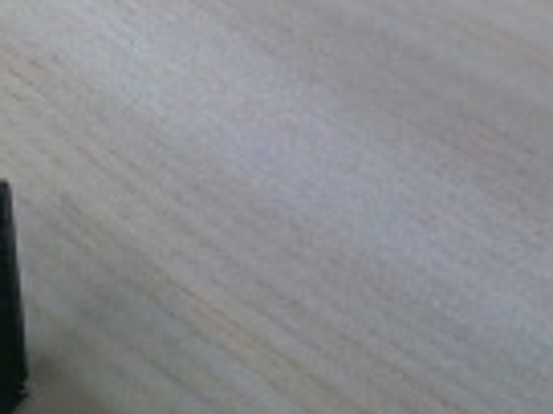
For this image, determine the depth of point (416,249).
4.2 in.
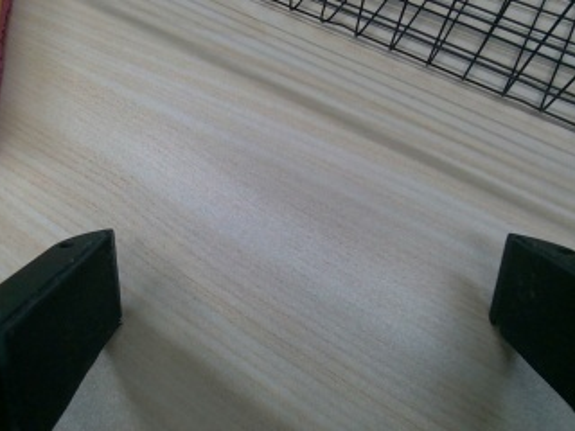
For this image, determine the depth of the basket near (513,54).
5.8 in.
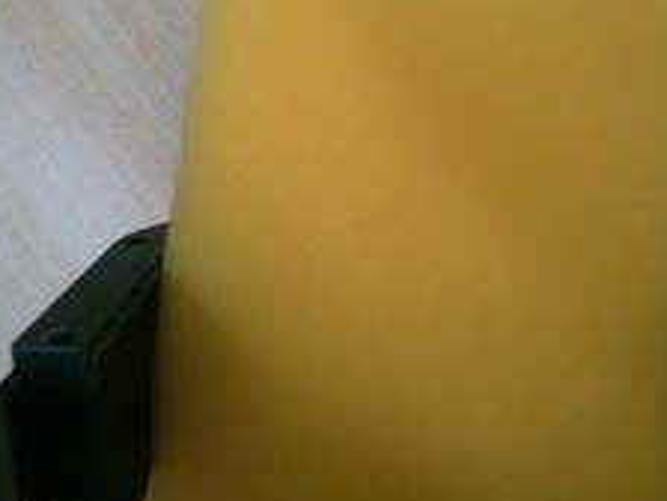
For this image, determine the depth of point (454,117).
2.6 in.
